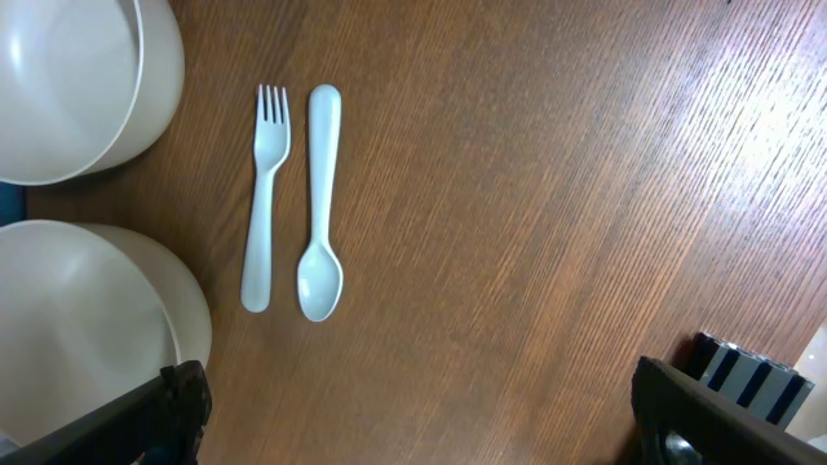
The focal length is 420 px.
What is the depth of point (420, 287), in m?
0.30
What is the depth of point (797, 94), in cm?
24.7
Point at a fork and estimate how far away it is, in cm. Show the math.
Location: (272, 146)
Endpoints: (257, 312), (276, 88)
Apparent span = √((276 - 257)² + (312 - 88)²) = 225 px
True span ≈ 16.1 cm
Distance = focal length × true span / apparent span = 420 × 16.1 / 225 = 30.1 cm
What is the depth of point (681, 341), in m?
0.28
